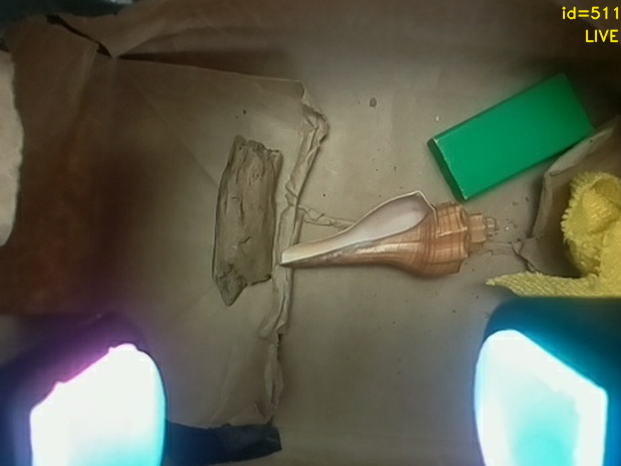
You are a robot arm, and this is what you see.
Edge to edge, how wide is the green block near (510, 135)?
roughly 29mm
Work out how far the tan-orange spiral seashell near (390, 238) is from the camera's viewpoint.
roughly 172mm
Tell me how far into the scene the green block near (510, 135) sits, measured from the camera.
roughly 178mm
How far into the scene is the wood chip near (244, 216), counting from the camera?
roughly 178mm
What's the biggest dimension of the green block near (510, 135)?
roughly 63mm
